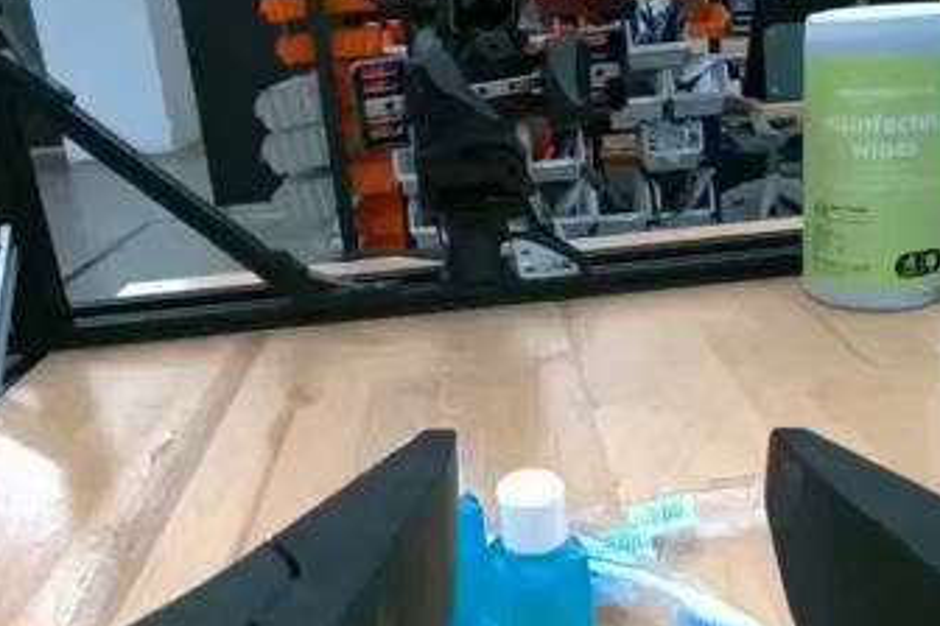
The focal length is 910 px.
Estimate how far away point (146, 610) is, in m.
0.402
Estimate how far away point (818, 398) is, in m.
0.547
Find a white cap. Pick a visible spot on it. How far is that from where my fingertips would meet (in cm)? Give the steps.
Where the fingertips would meet: at (611, 462), depth ≈ 10.9 cm
White cap: at (530, 490), depth ≈ 30.1 cm
Forward = object depth - fingertip depth = 30.1 - 10.9 = 19.2 cm
Right of the fingertips ≈ -0.8 cm
Down from the fingertips ≈ 4.2 cm
Total distance = √(forward² + right² + down²) = √(19.2² + (-0.8)² + 4.2²) = 19.7 cm
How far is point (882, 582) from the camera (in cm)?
7.8
